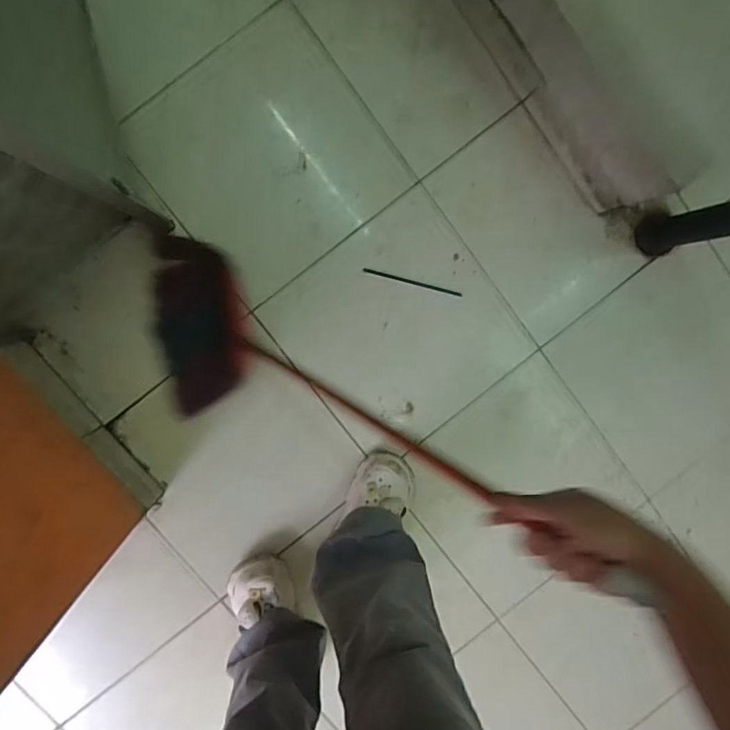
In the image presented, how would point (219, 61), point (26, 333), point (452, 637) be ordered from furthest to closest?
point (452, 637) → point (26, 333) → point (219, 61)

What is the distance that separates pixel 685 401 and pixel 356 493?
27.96 inches

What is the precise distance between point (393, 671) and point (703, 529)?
88.2 cm

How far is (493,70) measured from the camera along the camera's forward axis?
0.959 m

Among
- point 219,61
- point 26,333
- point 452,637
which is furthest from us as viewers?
point 452,637

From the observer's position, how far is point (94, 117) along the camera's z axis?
0.712 meters

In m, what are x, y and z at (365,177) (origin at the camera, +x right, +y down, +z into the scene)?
(0.000, -0.337, 0.986)

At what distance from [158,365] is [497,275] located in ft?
2.139

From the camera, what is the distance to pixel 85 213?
686 millimetres

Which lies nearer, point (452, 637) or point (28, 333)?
point (28, 333)

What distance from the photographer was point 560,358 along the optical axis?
1116 millimetres

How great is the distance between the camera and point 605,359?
1135 mm

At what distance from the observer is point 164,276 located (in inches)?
38.12

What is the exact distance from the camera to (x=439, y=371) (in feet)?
3.437

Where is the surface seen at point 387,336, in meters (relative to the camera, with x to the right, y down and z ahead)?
(0.042, -0.054, 1.028)

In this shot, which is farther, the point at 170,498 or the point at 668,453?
the point at 668,453

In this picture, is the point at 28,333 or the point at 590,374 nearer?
the point at 28,333

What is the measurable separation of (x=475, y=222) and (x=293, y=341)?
1.328 ft

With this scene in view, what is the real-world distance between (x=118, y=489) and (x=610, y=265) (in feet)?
3.226

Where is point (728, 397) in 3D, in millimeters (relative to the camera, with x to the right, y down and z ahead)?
(748, 68, 1134)

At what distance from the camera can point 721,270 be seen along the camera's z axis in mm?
1080

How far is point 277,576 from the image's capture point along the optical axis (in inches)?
41.06

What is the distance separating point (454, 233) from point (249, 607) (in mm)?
782
